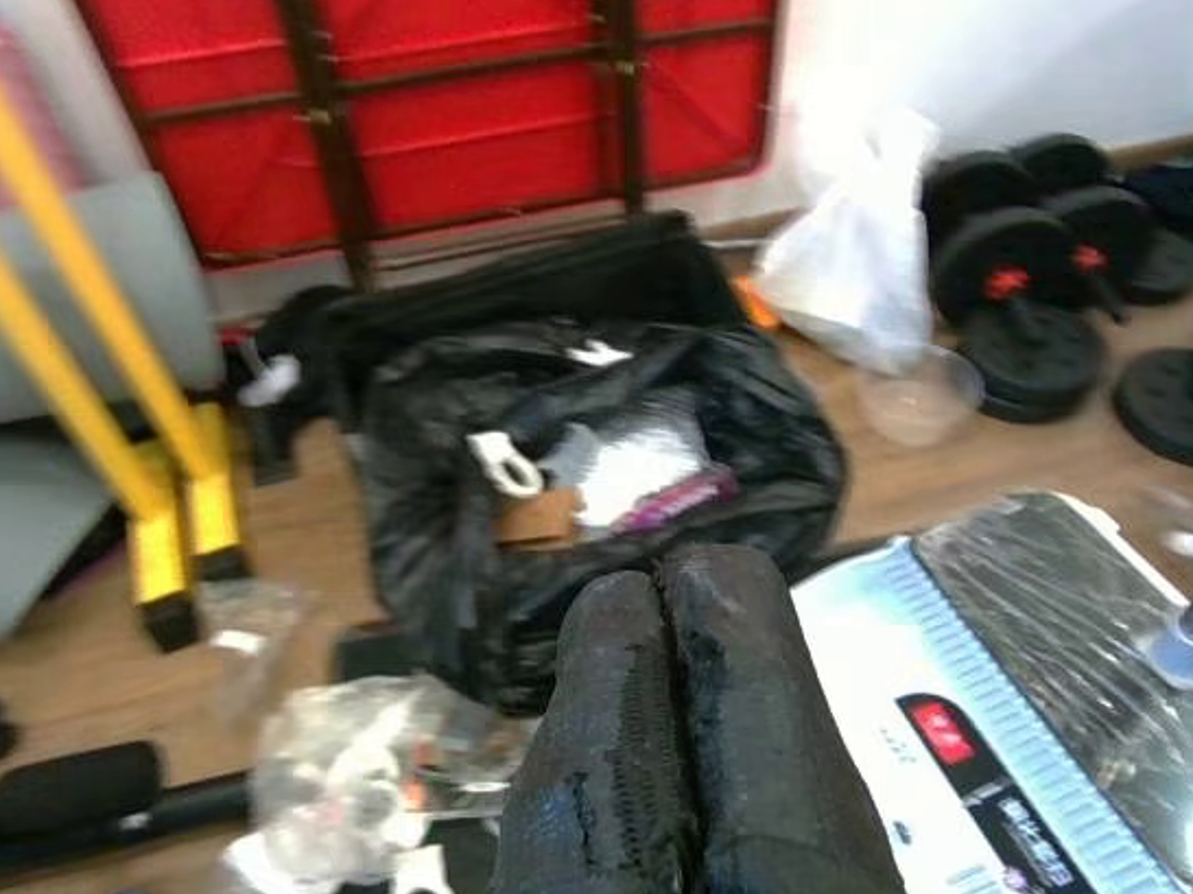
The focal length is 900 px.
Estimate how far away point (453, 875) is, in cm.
85.7
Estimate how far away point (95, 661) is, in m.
1.04
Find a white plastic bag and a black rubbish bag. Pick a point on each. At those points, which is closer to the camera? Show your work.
White plastic bag: pixel (842, 274), depth ≈ 128.5 cm
Black rubbish bag: pixel (479, 604), depth ≈ 83.3 cm
Depths: 83.3 < 128.5
Answer: black rubbish bag
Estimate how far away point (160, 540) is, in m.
1.08
